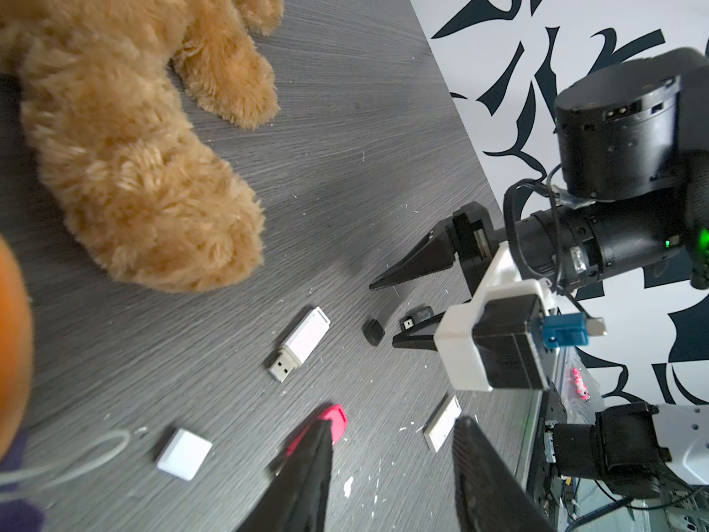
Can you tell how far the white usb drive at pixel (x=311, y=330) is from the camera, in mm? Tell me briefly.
216 millimeters from the camera.
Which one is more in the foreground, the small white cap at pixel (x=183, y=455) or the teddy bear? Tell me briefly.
The closer one is the teddy bear.
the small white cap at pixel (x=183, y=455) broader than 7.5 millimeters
yes
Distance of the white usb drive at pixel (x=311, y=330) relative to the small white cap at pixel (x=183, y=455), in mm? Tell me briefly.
Somewhere around 92 millimeters.
